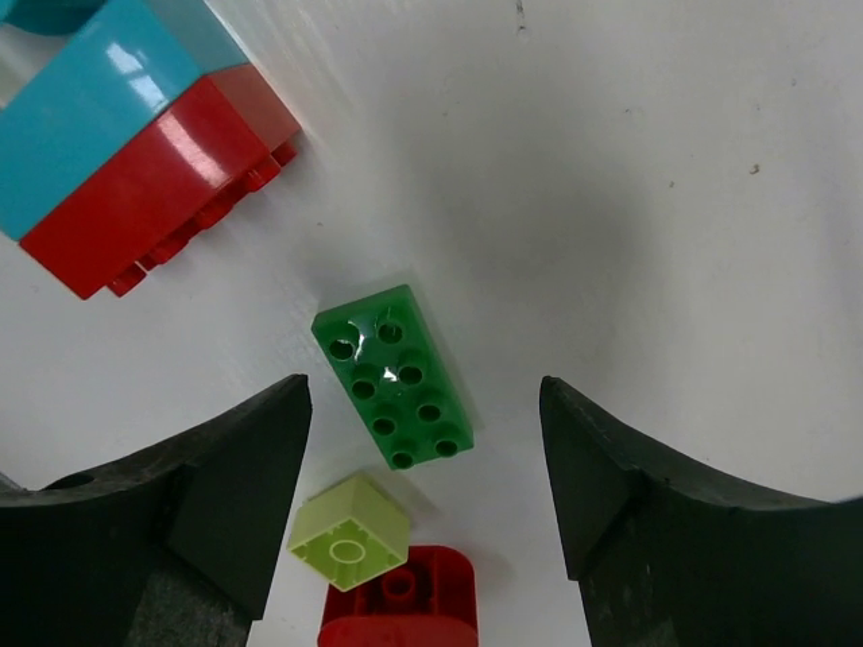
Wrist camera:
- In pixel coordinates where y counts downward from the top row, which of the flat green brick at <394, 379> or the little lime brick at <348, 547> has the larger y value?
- the little lime brick
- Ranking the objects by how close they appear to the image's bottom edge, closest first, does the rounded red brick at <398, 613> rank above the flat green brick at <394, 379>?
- yes
